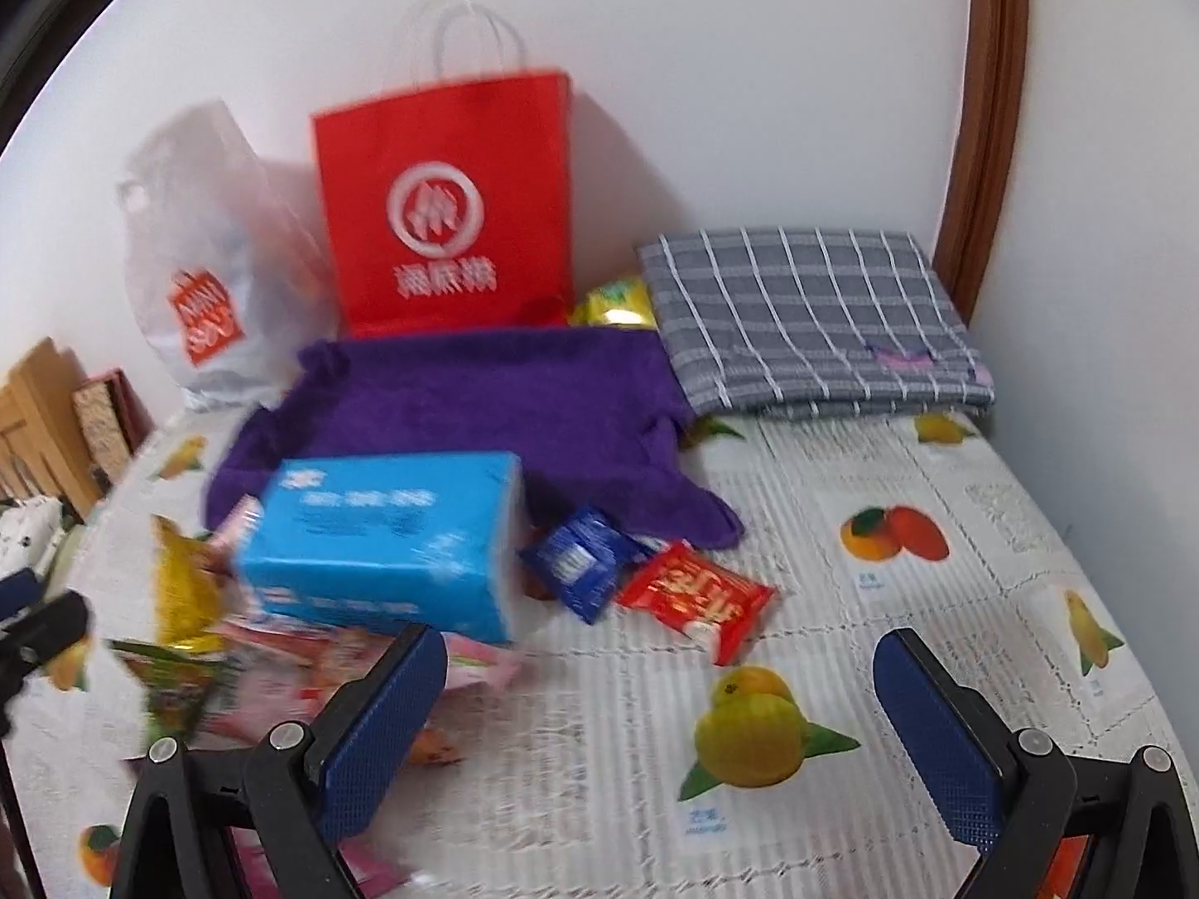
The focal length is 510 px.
Which side should I shove the grey checked cloth @ 780,322 from, left or right, so it slides out of the frame across the closer side edge? Answer: left
When sorting by increasing size, is it an error if the red paper bag @ 444,184 comes later than the small blue packet @ 582,561? Answer: no
Which one could be packed into the other's tight-fitting case, the small blue packet @ 582,561 or the grey checked cloth @ 780,322? Answer: the small blue packet
